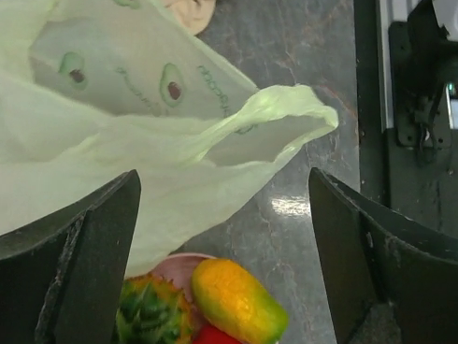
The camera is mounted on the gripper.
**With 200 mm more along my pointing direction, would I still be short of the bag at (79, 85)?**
Yep.

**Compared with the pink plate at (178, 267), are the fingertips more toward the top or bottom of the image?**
Top.

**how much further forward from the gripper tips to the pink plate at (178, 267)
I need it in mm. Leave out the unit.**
71

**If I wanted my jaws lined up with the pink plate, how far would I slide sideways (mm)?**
left 57

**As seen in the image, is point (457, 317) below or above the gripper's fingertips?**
Below.

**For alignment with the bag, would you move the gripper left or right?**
left

